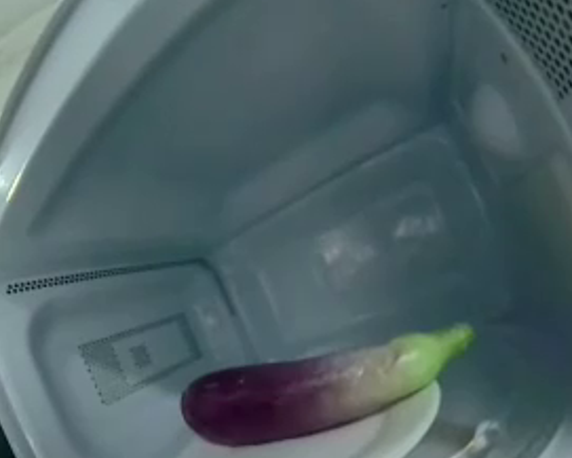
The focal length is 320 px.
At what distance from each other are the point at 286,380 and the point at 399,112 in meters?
0.20

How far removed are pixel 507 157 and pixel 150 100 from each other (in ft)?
0.54

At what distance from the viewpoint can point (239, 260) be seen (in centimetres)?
36.4

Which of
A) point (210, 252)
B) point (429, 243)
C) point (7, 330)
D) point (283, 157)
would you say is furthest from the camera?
point (210, 252)

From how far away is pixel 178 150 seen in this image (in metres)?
0.16

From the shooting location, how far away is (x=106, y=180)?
14.3 cm

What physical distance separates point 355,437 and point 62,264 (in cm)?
21.4

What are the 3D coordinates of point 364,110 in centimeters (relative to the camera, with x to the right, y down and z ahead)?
(5.3, -8.1, 22.5)

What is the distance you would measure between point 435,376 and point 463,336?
0.087ft

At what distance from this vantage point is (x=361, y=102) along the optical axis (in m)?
0.21

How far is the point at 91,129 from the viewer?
10.7 centimetres

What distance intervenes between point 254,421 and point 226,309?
222 mm

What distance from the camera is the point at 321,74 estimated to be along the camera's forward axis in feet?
0.53

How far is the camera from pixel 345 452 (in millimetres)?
117

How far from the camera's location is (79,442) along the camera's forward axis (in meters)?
0.15

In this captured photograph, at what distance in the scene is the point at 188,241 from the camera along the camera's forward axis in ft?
1.00

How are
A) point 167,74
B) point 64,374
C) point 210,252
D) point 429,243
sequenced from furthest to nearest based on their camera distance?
point 210,252
point 429,243
point 64,374
point 167,74

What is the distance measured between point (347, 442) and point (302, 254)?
22.4cm

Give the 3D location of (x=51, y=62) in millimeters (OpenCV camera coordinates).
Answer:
(-76, -64, 94)

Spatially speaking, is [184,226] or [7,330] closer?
[7,330]

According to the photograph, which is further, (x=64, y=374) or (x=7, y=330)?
(x=64, y=374)

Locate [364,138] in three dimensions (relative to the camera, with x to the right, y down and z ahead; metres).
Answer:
(0.063, -0.074, 0.268)

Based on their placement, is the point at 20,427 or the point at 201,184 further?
the point at 201,184
